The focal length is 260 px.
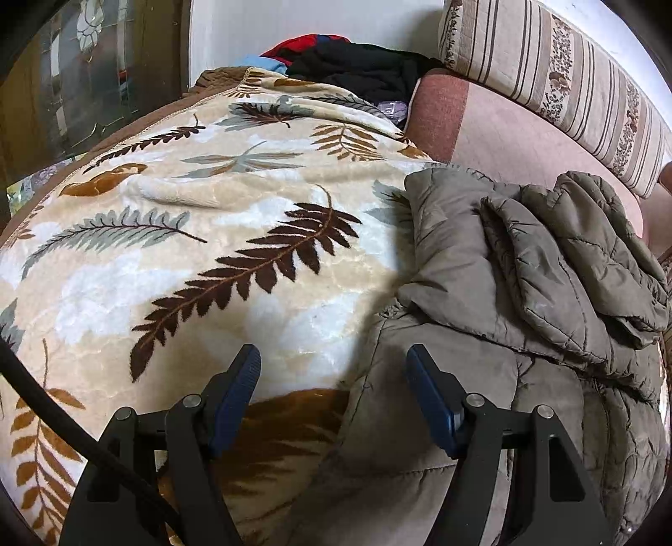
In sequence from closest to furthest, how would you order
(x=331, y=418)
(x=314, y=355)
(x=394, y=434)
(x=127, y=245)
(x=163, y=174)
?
(x=394, y=434) → (x=331, y=418) → (x=314, y=355) → (x=127, y=245) → (x=163, y=174)

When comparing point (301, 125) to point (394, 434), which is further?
point (301, 125)

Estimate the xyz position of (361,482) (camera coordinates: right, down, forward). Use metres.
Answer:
(0.012, 0.089, 0.086)

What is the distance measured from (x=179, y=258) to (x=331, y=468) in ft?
0.594

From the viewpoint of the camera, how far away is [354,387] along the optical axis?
0.130 meters

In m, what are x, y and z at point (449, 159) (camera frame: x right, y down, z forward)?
(0.229, -0.238, 0.435)

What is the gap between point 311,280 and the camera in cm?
18.8

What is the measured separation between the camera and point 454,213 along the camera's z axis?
7.37 inches

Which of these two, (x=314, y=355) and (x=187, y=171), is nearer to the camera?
(x=314, y=355)

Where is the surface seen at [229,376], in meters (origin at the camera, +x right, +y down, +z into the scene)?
(-0.039, 0.036, 0.086)

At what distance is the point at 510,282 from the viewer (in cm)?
14.0

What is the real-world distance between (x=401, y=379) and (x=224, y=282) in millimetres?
134

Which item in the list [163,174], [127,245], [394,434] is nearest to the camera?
[394,434]

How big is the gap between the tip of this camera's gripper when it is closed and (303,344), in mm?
34

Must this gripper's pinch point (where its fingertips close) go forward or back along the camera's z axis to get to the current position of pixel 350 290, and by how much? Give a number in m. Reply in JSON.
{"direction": "forward", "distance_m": 0.059}

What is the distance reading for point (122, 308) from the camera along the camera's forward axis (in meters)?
0.138

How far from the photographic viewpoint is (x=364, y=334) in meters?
0.172

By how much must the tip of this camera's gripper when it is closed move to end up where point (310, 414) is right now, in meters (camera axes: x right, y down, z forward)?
(-0.013, 0.041, 0.001)

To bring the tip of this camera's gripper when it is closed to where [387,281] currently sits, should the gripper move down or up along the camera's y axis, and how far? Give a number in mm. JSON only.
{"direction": "up", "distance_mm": 33}

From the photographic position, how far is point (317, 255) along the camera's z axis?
0.201 meters

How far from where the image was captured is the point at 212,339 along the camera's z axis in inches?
5.70

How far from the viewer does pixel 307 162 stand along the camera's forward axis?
0.309m

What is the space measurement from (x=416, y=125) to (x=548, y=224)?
398mm

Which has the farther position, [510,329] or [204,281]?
[204,281]

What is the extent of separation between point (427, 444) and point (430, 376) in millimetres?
40

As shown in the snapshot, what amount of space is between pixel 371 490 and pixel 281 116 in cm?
49.8

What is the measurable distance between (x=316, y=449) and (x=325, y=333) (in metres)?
0.075
